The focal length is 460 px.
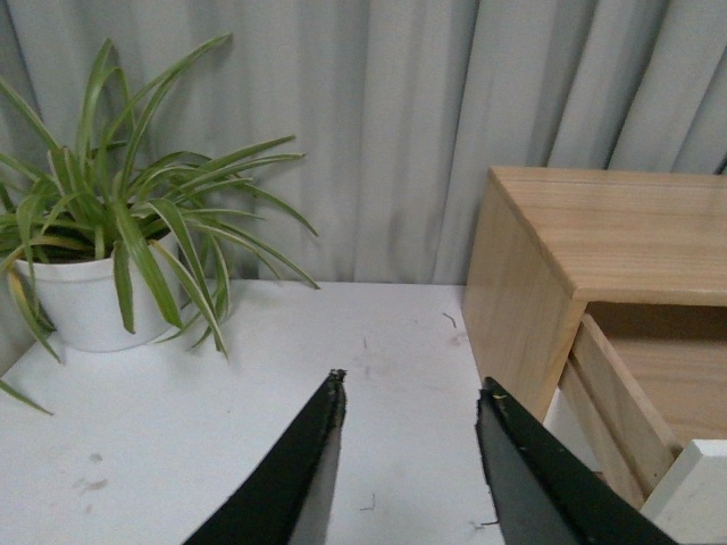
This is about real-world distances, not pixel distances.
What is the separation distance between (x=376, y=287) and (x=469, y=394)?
235mm

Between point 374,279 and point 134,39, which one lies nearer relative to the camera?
point 134,39

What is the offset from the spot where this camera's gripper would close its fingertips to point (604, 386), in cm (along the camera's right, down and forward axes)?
(14.5, 4.8, 18.6)

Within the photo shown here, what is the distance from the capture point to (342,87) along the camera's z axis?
0.54 metres

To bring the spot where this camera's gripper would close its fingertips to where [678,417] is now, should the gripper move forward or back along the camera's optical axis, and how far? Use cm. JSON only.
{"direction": "forward", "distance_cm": 21.8}

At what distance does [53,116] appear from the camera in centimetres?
53.7

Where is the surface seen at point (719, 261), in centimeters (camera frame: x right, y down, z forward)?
(27.4, -1.3, 34.6)

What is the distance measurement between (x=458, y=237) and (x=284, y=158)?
0.842 feet

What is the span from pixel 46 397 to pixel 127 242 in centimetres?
19.6

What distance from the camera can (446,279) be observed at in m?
0.68

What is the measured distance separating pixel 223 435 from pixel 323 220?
0.31m

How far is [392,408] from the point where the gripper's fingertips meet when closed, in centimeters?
40.0

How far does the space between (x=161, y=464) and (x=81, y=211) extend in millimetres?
279

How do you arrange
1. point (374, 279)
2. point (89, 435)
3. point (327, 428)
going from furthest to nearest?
point (374, 279)
point (89, 435)
point (327, 428)

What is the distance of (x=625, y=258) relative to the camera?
340mm

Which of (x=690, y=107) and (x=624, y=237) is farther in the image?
(x=690, y=107)

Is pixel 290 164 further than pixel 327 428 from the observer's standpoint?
Yes

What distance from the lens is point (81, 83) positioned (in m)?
0.52

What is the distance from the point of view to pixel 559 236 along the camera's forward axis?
0.37 m

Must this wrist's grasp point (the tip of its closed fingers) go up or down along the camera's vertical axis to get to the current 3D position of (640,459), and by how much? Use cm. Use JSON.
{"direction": "down", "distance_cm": 7.9}

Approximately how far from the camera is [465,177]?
0.57 metres

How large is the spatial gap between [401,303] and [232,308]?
0.773 ft

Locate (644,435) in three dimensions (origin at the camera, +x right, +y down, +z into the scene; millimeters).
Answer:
(154, 86, 245)

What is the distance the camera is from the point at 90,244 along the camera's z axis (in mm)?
507

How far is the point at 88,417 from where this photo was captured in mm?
454

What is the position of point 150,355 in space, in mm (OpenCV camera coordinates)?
(-251, 91, 531)

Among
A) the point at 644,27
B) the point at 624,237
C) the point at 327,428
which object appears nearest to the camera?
the point at 327,428
